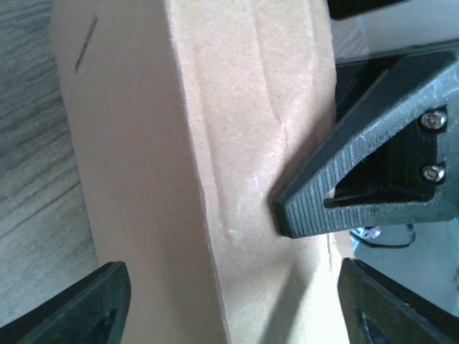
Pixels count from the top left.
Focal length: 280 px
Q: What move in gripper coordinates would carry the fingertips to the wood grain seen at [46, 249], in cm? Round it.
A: Left by 14 cm, down by 6 cm and forward by 9 cm.
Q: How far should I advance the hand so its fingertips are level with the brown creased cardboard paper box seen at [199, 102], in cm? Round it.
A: Approx. 1 cm.
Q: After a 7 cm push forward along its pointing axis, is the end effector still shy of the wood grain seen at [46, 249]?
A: Yes.
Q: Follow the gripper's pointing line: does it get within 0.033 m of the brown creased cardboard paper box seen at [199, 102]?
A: No.
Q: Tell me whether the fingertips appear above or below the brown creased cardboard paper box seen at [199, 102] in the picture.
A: Below.
